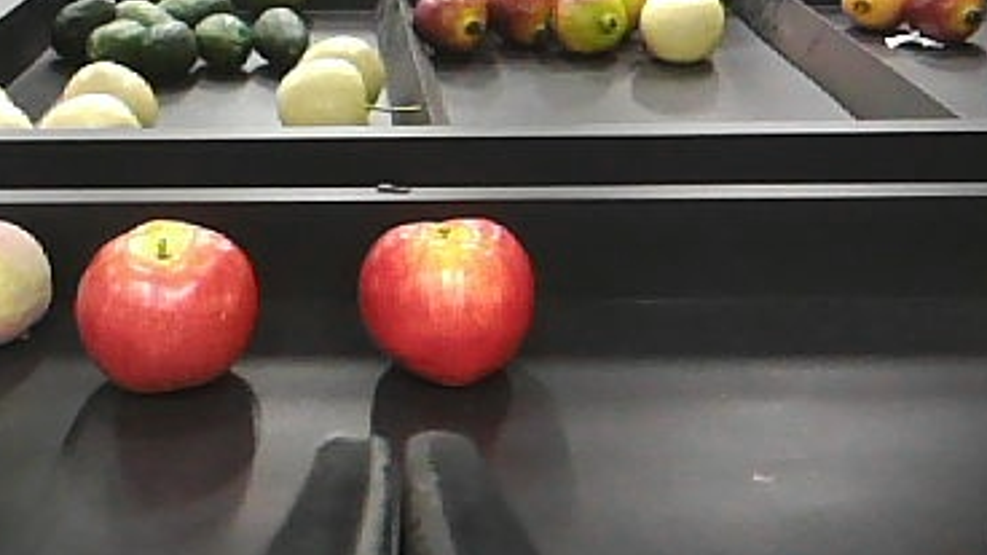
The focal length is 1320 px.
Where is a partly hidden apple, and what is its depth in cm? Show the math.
Pixel: (682, 22)
Endpoints: (639, 24), (722, 24)
Apparent size = 722 - 639 = 83 px
Real size ≈ 8.2 cm
Depth = focal length × real size / apparent size = 1320 × 8.2 / 83 = 130.4 cm
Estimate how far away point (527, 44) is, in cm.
143.8
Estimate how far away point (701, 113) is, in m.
1.206
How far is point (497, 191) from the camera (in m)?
0.827
